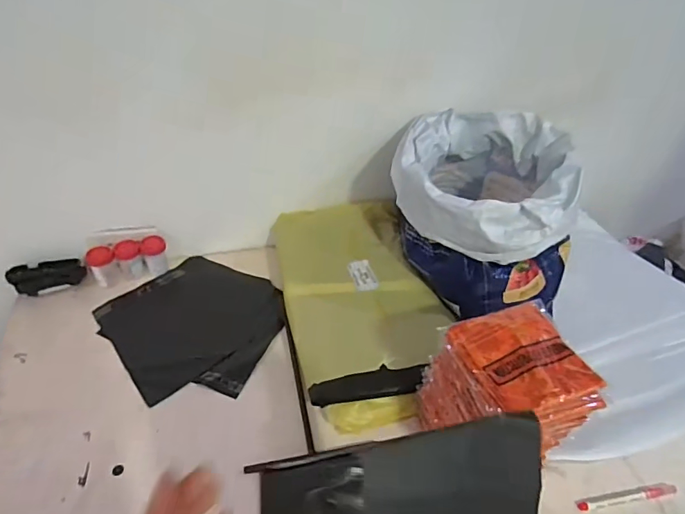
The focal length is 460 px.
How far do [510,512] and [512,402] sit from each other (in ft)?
0.690

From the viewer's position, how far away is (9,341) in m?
0.732

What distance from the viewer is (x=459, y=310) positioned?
77.9 cm

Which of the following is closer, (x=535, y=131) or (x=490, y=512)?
(x=490, y=512)

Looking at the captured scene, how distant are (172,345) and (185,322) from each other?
4.5cm

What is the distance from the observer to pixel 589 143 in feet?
4.795

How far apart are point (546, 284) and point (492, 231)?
0.611 ft

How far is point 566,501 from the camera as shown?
599 mm

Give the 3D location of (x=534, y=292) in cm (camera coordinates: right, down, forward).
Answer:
(30.8, 5.7, 73.5)

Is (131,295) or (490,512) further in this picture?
(131,295)

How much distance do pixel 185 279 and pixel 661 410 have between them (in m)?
0.835

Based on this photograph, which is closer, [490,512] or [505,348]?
[490,512]

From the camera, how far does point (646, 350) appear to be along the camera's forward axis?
0.834 metres

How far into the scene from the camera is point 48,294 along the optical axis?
2.664ft

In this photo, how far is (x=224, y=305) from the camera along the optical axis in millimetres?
812

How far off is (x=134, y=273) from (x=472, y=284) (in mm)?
611

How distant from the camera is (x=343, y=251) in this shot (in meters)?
0.869

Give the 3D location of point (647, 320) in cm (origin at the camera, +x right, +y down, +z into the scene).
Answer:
(59.8, 12.4, 89.8)

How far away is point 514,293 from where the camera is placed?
716 mm

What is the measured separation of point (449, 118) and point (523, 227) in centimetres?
29.2

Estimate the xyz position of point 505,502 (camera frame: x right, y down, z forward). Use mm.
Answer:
(98, 147, 274)

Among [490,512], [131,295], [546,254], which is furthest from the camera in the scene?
[131,295]

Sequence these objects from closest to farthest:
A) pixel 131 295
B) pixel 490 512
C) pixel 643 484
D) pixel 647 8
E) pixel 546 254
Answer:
pixel 490 512 < pixel 643 484 < pixel 546 254 < pixel 131 295 < pixel 647 8
